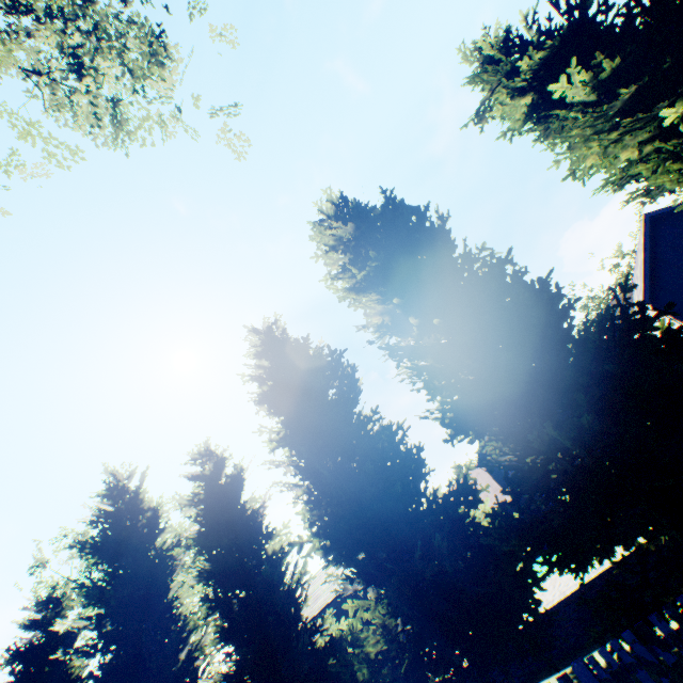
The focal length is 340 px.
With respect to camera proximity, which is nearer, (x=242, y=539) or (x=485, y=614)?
(x=485, y=614)

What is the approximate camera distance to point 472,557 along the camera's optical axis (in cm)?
737

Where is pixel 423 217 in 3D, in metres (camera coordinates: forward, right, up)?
(7.67, 1.83, 2.79)

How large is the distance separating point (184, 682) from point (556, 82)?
2088cm

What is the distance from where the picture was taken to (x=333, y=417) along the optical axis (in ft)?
28.5

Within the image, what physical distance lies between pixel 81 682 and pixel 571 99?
2749cm

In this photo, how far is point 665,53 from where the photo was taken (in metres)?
6.73

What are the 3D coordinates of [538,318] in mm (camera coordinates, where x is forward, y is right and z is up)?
(6250, 3604, 420)

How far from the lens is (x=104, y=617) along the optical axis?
12258 mm

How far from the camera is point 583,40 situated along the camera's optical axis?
781 cm

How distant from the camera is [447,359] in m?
7.46

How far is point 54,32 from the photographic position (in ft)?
28.4

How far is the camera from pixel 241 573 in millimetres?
10039

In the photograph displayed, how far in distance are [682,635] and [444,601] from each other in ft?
12.9

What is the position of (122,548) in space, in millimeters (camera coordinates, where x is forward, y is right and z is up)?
(13531, -8690, -8182)

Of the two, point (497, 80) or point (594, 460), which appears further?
point (497, 80)

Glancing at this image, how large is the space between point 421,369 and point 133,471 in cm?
1564

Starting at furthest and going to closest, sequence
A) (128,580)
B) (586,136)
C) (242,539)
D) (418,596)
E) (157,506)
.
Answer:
(157,506) > (128,580) > (242,539) > (586,136) > (418,596)

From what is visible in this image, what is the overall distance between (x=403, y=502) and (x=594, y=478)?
404cm

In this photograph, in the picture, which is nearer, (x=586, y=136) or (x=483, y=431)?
(x=483, y=431)

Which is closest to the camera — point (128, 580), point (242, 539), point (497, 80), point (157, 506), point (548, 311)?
point (548, 311)

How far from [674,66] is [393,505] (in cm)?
1066

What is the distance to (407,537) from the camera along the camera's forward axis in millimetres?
8250
